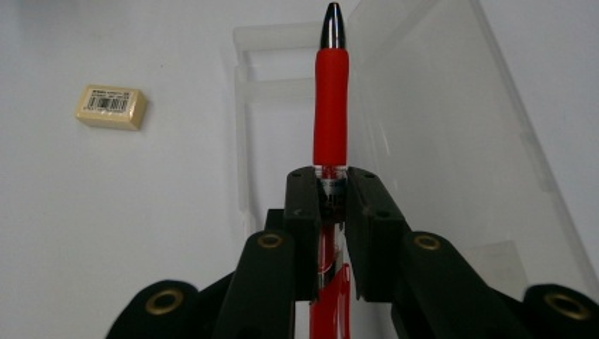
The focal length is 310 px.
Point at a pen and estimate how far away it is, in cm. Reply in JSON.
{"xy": [329, 308], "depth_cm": 8.8}
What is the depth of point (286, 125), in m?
0.18
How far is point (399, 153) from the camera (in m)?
0.17
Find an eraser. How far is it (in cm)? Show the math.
Pixel: (110, 106)
Edges: (109, 128), (113, 87)
Size in the image = sqrt((113 - 109)**2 + (128 - 87)**2) = 41 px
Physical size ~ 2.4 cm
Depth = focal length * physical size / size in the image = 310 * 2.4 / 41 = 18.1 cm
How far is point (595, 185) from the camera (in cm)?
17.5
